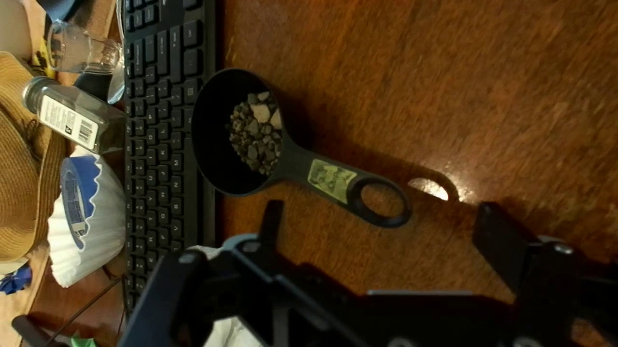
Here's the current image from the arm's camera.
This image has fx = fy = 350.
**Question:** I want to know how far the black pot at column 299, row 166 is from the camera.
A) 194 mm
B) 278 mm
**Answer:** A

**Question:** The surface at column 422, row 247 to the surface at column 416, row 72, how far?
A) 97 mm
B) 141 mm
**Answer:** A

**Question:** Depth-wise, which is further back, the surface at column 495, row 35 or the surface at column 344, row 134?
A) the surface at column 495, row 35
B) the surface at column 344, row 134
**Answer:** B

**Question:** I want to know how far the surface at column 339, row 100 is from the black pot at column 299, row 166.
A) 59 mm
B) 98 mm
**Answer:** A

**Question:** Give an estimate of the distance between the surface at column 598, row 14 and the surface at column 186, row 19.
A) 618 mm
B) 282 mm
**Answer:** B

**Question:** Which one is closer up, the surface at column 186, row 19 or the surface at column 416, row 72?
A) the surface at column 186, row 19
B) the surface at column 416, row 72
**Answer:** B

